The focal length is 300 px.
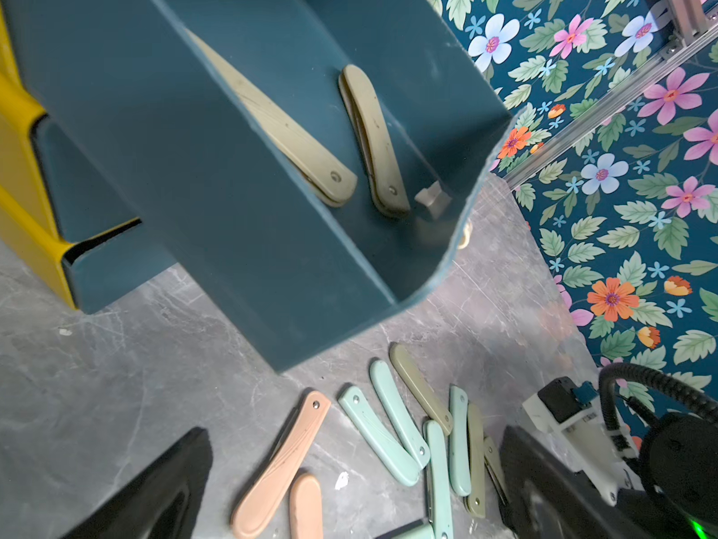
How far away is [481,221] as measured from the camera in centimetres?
62.1

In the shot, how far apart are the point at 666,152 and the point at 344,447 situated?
0.829m

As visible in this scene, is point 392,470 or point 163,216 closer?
point 163,216

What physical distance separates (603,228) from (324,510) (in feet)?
2.629

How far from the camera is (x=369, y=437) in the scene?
25.9 cm

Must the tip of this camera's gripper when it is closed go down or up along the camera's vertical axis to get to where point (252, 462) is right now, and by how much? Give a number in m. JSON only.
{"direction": "down", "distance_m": 0.075}

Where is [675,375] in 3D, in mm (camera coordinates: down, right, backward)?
(193, 616, -575)

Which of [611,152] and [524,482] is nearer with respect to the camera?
[524,482]

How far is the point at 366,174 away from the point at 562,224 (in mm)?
792

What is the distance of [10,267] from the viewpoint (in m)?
0.186

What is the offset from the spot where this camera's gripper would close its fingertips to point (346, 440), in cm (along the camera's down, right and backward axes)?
(8.4, -1.2, -15.8)

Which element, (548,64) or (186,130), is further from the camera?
(548,64)

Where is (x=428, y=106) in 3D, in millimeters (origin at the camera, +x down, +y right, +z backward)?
(-102, 46, -201)

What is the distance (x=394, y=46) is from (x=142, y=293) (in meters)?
0.235

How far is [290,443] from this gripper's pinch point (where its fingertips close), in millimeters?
151

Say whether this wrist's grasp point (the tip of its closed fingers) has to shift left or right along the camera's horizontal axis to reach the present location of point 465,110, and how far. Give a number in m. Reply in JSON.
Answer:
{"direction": "right", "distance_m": 0.067}

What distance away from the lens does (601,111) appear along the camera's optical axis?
0.694m

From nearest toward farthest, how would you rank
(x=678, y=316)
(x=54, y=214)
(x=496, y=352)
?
(x=54, y=214), (x=496, y=352), (x=678, y=316)

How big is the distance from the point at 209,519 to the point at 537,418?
11.30 inches

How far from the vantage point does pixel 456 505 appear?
0.937 feet

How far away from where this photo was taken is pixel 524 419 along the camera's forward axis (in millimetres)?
405

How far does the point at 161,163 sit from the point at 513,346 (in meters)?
0.515

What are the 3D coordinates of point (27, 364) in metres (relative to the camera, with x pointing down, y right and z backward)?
(0.051, -0.188, -0.171)

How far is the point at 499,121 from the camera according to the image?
185 mm

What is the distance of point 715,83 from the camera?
1.861ft

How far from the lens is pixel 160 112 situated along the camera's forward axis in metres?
0.063

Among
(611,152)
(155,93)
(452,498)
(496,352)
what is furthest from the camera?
(611,152)
